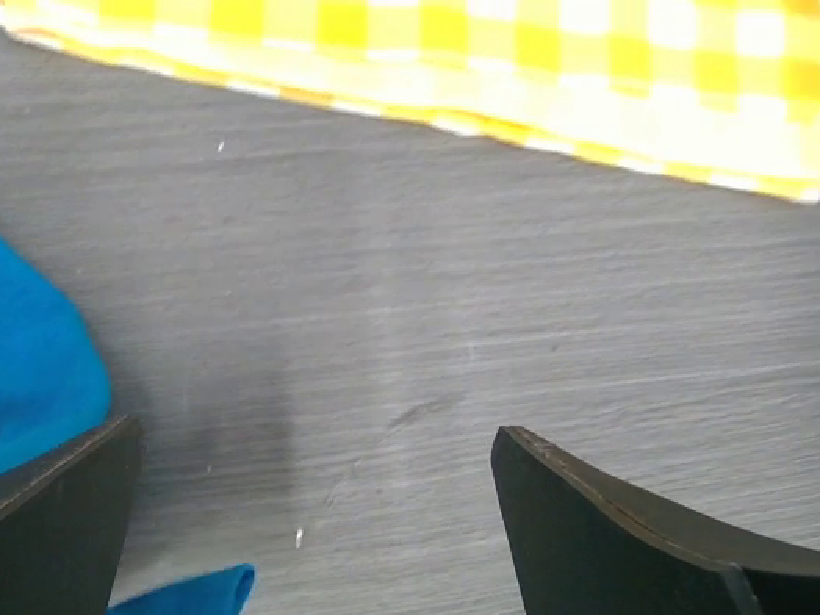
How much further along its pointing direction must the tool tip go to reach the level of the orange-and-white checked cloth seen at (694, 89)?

around 25 cm

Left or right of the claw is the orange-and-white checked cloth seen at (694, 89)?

right

